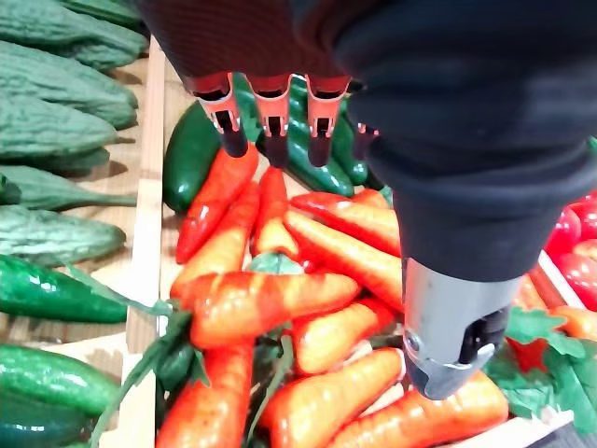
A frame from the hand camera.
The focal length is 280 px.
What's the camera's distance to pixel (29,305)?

Roughly 167 millimetres from the viewpoint.

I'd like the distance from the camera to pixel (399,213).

Roughly 70 millimetres.

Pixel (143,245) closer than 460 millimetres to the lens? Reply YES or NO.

YES

